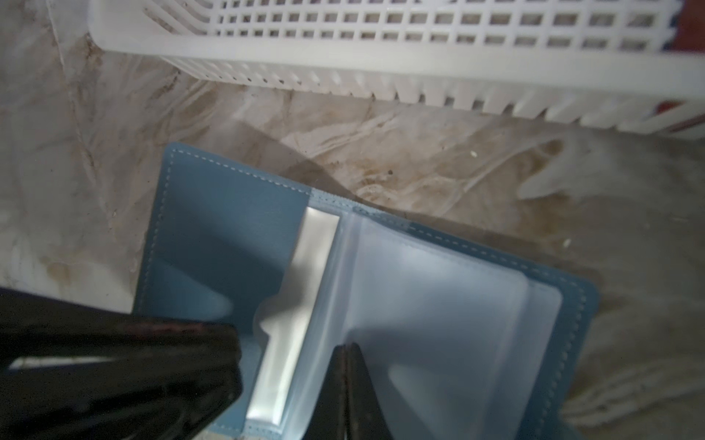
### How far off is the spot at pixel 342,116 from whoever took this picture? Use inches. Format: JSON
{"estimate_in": 4.3}

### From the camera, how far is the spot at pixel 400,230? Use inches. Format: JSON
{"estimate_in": 3.7}

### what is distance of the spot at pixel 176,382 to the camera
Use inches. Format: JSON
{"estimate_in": 2.5}

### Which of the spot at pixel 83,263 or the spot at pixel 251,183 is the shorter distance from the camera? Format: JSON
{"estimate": "spot at pixel 251,183"}

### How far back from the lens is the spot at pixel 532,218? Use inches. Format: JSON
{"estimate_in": 3.3}

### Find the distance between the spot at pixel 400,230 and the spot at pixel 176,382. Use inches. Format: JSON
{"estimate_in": 3.1}

